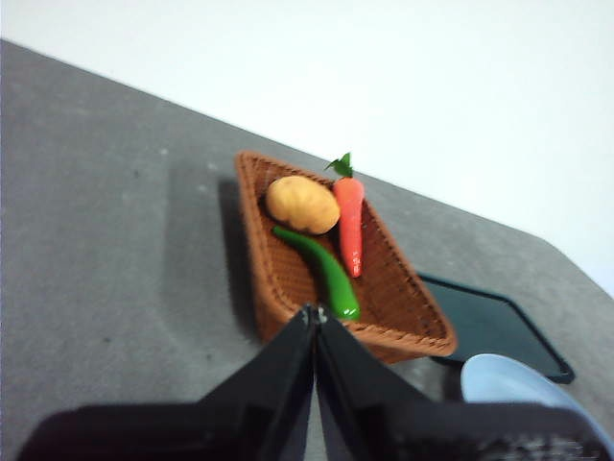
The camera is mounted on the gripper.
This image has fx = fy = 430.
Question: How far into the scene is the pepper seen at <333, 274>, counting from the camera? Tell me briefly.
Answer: Roughly 43 cm from the viewpoint.

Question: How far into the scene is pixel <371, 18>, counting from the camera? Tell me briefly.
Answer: Roughly 73 cm from the viewpoint.

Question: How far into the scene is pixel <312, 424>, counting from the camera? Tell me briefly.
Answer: Roughly 32 cm from the viewpoint.

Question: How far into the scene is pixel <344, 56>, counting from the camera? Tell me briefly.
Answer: Roughly 76 cm from the viewpoint.

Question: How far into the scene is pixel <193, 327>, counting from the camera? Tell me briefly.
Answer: Roughly 35 cm from the viewpoint.

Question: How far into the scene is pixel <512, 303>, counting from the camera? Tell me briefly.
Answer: Roughly 69 cm from the viewpoint.

